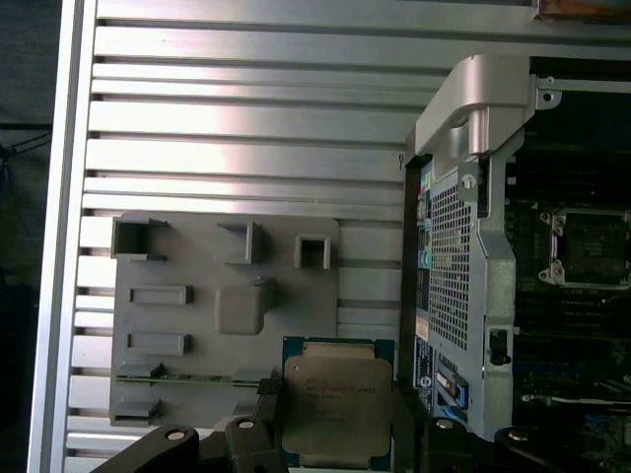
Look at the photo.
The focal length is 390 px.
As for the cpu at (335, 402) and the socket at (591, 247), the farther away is the socket.
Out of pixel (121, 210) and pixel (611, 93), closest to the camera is pixel (611, 93).
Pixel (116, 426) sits 35.5 cm from the camera.
